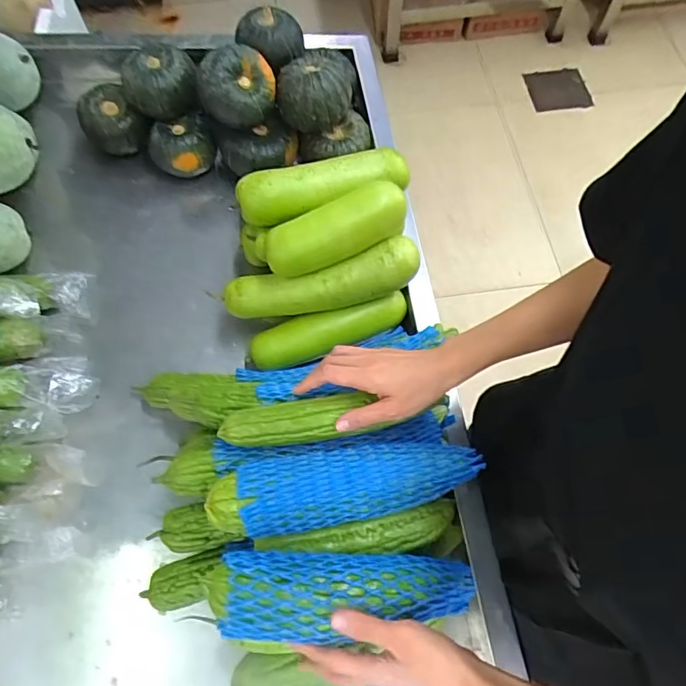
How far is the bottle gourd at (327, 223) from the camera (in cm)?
63.1
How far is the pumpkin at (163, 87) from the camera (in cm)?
77.7
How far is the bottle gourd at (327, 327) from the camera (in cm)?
68.7
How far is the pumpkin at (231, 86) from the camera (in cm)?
74.5
